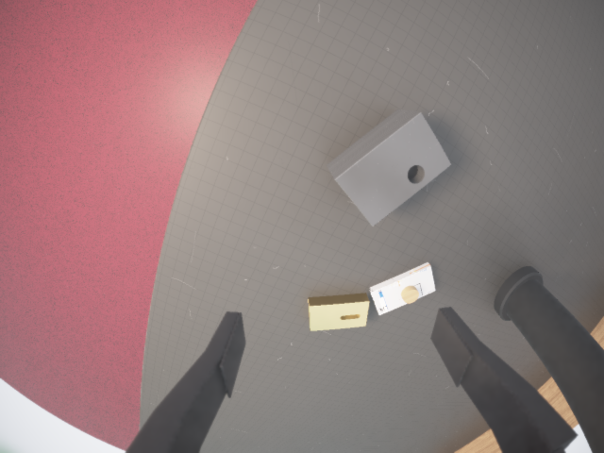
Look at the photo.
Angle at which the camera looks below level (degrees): 65
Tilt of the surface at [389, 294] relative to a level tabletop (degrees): 0
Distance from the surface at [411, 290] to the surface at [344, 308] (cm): 7.6
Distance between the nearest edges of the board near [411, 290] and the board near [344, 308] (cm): 0.5
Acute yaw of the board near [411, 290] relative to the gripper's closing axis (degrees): 24
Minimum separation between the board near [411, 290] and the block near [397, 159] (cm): 9.9
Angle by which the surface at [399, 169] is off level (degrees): 0
